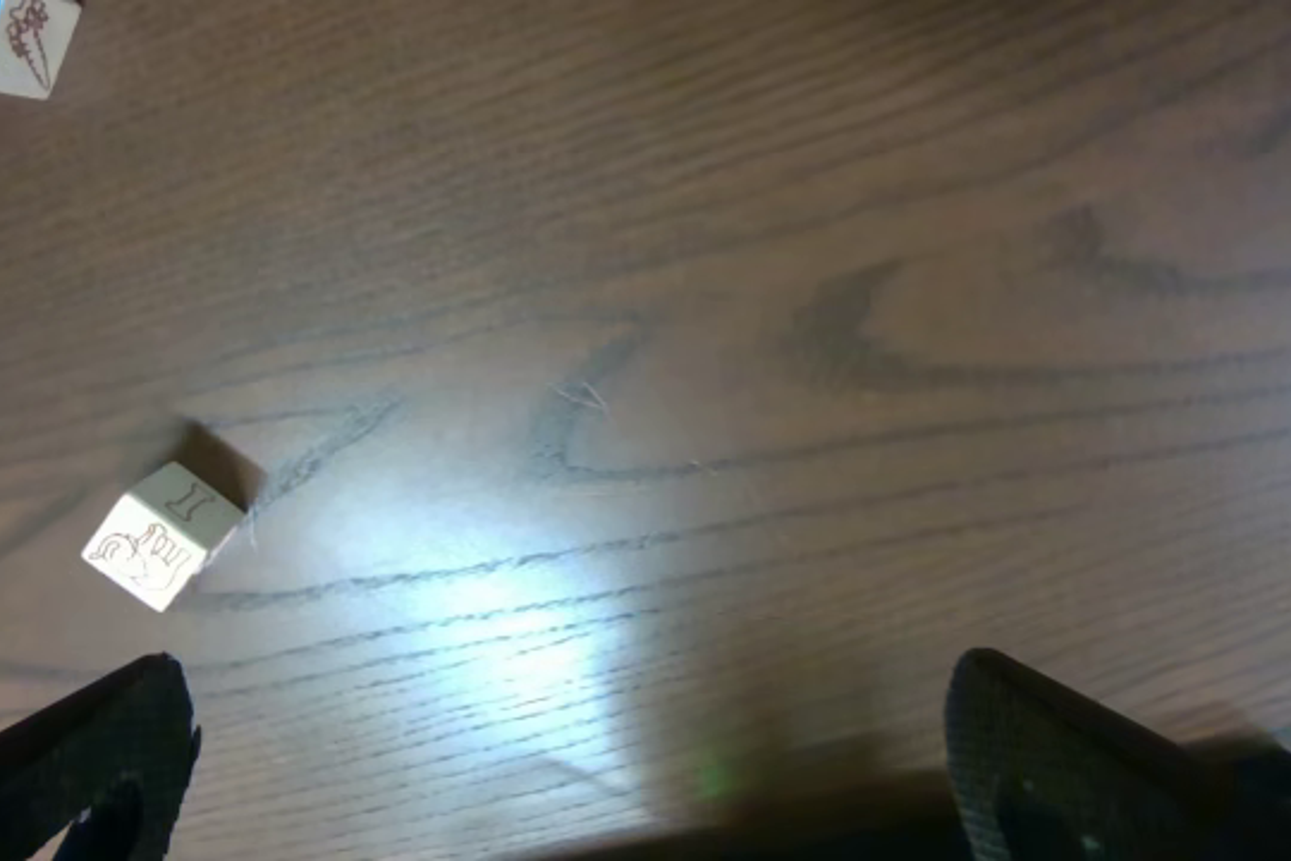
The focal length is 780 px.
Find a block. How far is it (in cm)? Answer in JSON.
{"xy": [168, 527], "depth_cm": 23.5}
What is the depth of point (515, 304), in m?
0.240
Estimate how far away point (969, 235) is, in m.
0.228
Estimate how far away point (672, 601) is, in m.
0.267
